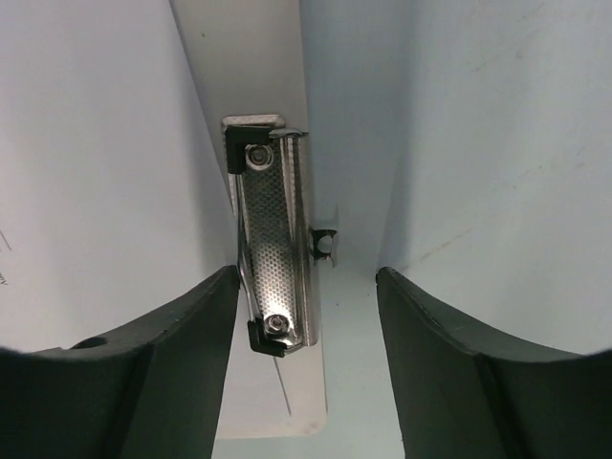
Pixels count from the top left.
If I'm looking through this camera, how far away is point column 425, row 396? Depth: 8.7 cm.
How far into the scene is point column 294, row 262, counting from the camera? Close to 14.9 cm.
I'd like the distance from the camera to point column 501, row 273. Somewhere near 15.7 cm.
